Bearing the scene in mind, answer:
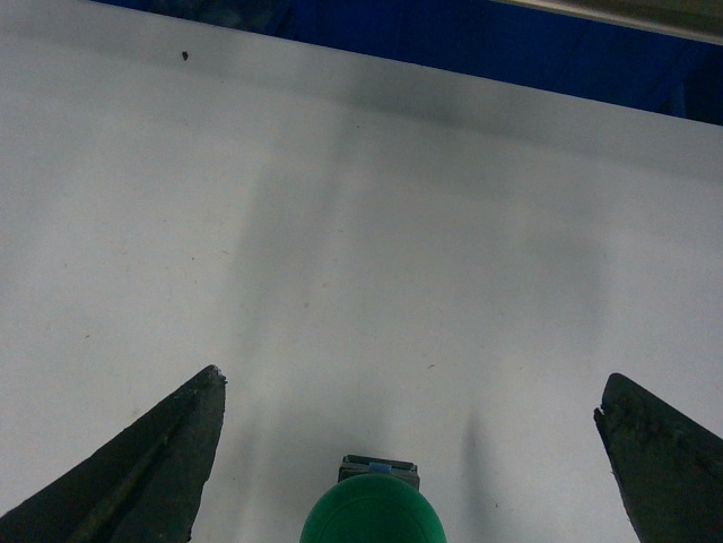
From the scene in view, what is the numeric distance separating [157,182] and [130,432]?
7.07 inches

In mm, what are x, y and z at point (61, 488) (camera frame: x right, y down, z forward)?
(-45, 30, 66)

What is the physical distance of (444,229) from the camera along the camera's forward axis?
0.22 m

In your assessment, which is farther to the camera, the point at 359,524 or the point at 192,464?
the point at 359,524

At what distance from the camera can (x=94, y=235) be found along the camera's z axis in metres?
0.22

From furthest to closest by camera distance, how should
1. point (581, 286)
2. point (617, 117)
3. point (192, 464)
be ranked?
point (617, 117), point (581, 286), point (192, 464)

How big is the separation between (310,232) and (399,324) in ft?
0.20

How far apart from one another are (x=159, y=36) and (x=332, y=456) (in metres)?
0.25

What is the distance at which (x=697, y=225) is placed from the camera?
222 mm

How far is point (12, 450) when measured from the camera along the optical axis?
18.8cm

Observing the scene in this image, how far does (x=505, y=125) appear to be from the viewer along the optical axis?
24.0 cm

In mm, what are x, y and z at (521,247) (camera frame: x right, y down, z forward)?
(72, -16, 217)

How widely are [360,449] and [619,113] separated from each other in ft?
0.72

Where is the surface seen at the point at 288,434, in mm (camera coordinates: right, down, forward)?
(-35, 65, 189)

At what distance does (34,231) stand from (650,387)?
0.30m

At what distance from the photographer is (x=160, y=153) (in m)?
0.23

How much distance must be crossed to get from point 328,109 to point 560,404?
7.28 inches

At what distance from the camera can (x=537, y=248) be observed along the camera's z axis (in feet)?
0.71

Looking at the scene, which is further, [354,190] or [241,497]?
[354,190]

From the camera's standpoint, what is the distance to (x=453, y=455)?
0.613ft

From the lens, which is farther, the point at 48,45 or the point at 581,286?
the point at 48,45

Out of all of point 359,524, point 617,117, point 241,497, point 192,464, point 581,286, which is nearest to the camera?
point 192,464

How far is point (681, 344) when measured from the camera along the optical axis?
0.20m
